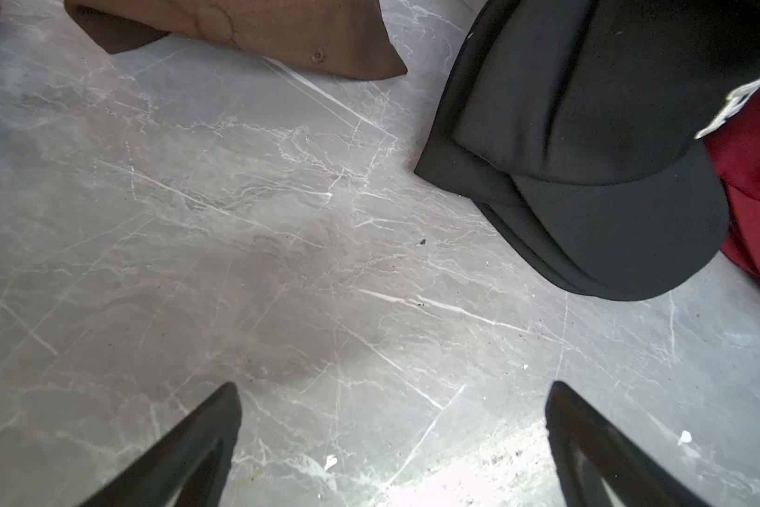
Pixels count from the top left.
Operator: Relative to the hand, does the brown cap at pixel (286, 3) fall on the left or right?
Robot: left
Operator: What's the along-axis gap between the gripper tips and the brown cap at pixel (286, 3)?
Robot: 14.0 centimeters
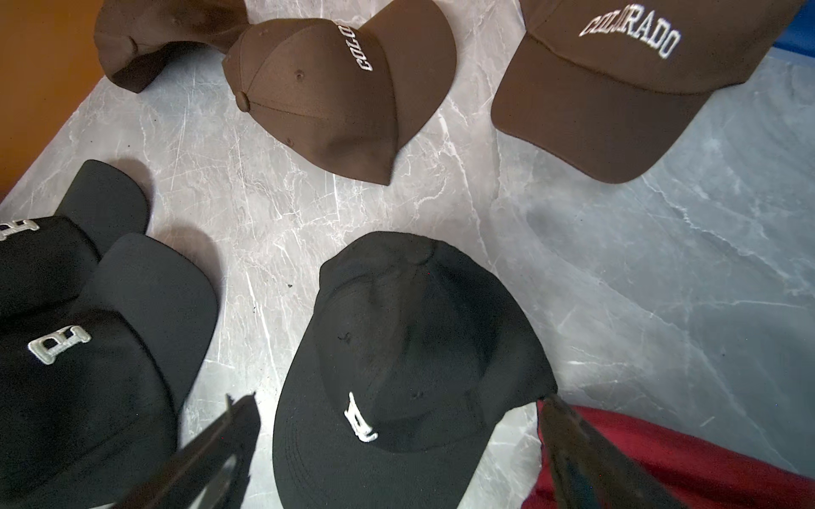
Operator: Relative to the hand, does the white letter at pixel (675, 36) fall on the left or right?
Robot: right
Operator: What's the along-axis gap between the gripper tips and the black cap at pixel (94, 382)?
Robot: 11.4 centimeters
